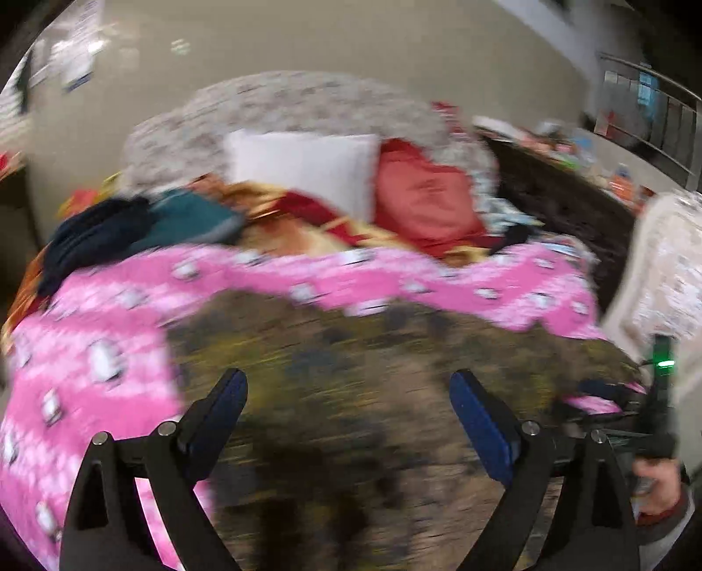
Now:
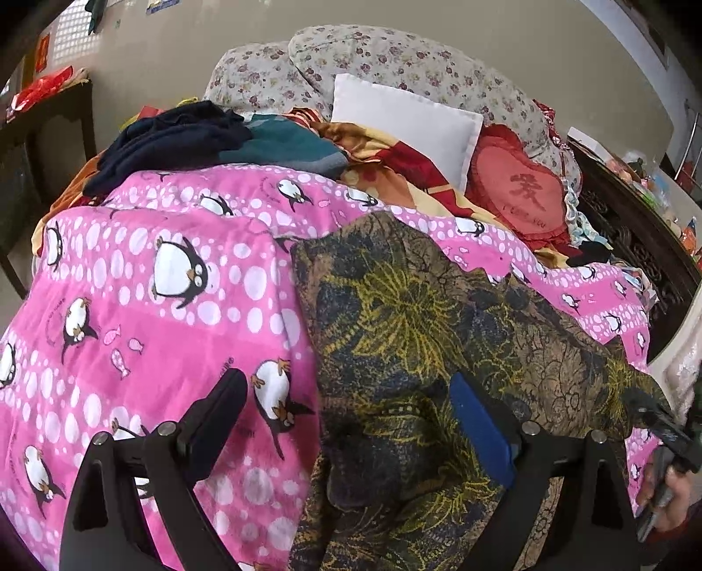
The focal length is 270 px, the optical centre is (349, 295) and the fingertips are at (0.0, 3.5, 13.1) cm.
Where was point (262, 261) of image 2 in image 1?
[156, 345]
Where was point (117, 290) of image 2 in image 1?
[74, 380]
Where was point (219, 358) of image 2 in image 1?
[144, 418]
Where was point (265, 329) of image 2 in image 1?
[163, 395]
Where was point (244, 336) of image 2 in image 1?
[153, 401]
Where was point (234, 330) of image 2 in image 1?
[148, 398]
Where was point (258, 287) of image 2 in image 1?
[156, 365]
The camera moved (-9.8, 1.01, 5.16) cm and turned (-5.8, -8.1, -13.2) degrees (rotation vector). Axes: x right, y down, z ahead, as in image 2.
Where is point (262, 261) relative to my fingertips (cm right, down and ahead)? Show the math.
Match in image 1: (156, 345)
Lens distortion: too large to triangulate
Depth by eye ≈ 17.8 cm
Right of the camera ≈ -6.0 cm
Down from the camera ≈ -2.4 cm
Offset = (right, down, depth) - fingertips = (-6.0, -2.4, 17.8) - (0.0, 3.5, 13.1) = (-6.0, -5.9, 4.7) cm
Would the fingertips close on that exact spot? no
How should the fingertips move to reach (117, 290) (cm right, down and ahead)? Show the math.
Match in image 1: (74, 380)
Lens distortion: too large to triangulate
Depth by eye ≈ 15.7 cm
Right of the camera ≈ -18.6 cm
Down from the camera ≈ -0.4 cm
Offset = (right, down, depth) - fingertips = (-18.6, -0.4, 15.7) - (0.0, 3.5, 13.1) = (-18.6, -3.9, 2.6) cm
Would the fingertips close on that exact spot? no
